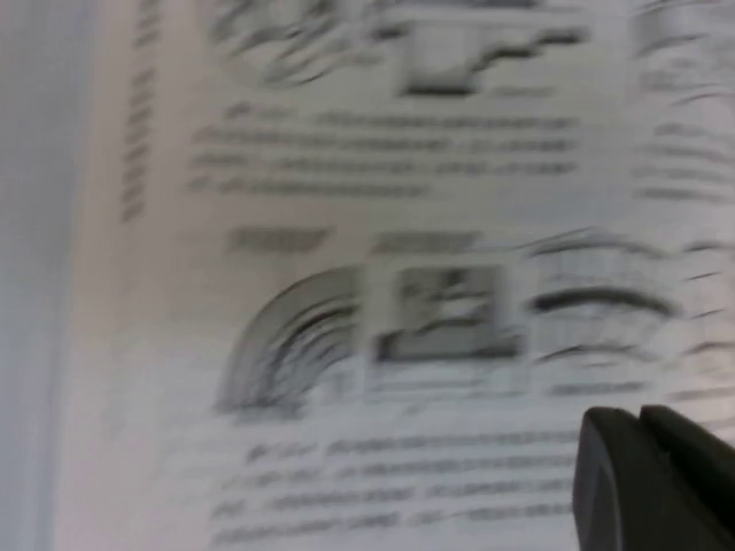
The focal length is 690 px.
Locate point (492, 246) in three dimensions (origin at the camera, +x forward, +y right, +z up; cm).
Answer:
(18.1, 3.3, 1.0)

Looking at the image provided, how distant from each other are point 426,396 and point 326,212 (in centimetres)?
5.3

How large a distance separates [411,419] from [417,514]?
0.023 m

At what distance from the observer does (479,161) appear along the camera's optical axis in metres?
0.183

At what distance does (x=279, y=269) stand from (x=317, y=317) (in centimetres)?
1.5

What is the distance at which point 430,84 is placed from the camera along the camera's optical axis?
18.3 centimetres

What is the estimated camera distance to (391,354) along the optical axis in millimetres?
174

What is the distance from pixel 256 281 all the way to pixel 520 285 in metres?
0.068

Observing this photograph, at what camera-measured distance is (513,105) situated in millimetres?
186

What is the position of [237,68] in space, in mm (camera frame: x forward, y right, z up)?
(176, -32, 55)

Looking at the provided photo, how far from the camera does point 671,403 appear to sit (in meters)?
0.188

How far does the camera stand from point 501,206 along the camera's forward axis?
0.183 m

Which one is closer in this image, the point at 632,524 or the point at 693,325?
the point at 632,524

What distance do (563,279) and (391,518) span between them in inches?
2.98

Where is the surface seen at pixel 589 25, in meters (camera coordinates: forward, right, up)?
(0.193, 0.062, 0.071)

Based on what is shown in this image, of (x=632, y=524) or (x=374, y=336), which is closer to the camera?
(x=632, y=524)

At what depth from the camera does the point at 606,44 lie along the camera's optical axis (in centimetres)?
19.3

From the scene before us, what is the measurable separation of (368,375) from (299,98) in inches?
2.87

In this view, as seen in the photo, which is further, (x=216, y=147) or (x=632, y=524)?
(x=216, y=147)

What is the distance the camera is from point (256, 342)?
16.8 cm

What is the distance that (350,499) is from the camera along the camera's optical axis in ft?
0.553
